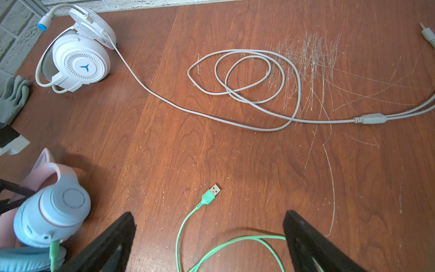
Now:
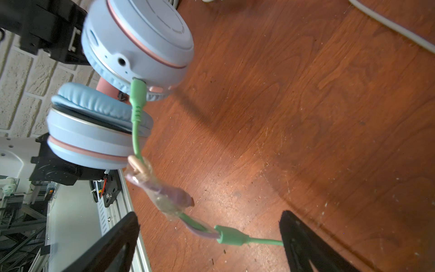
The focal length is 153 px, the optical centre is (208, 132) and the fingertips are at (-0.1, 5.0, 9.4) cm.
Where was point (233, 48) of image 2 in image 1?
[91, 122]
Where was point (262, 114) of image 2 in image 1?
[120, 159]
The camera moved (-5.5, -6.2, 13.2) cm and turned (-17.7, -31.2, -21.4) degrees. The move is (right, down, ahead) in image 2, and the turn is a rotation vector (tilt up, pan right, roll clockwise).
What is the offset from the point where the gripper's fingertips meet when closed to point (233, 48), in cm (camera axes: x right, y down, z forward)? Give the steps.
In image 1: (91, 122)
Lens distortion: small
With the camera's turn undone = (91, 122) rotated by (17.7, 31.2, 21.4) degrees = (203, 55)
Disparity in x = 203 - 233 = -30 px
Pixels from centre = 203 - 208 = -5 px
Depth = (focal length * move right - pixels from centre * move ahead) / disparity = (153 * (-5.5) - (-5) * 13.2) / (-30) = (-841.5 - (-66)) / (-30) = -775.5 / (-30) = 25.9 cm
Right of the camera ≈ 4.3 cm
Down from the camera ≈ -13.3 cm
From the fingertips = (right, down, depth) - fingertips = (4.3, -13.3, 25.9) - (-0.1, 5.0, 9.4) = (4.4, -18.3, 16.5) cm
Between the fingers? no
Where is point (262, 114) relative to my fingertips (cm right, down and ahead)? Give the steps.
In image 1: (120, 159)
Lens distortion: small
With the camera's turn undone = (120, 159) rotated by (17.7, 31.2, 21.4) degrees = (215, 95)
Disparity in x = 215 - 262 = -47 px
Pixels from centre = 215 - 208 = 7 px
Depth = (focal length * move right - pixels from centre * move ahead) / disparity = (153 * (-5.5) - 7 * 13.2) / (-47) = (-841.5 - 92.4) / (-47) = -933.9 / (-47) = 19.9 cm
Right of the camera ≈ 7.1 cm
Down from the camera ≈ -2.2 cm
From the fingertips = (right, down, depth) - fingertips = (7.1, -2.2, 19.9) - (-0.1, 5.0, 9.4) = (7.2, -7.2, 10.5) cm
Between the fingers? no
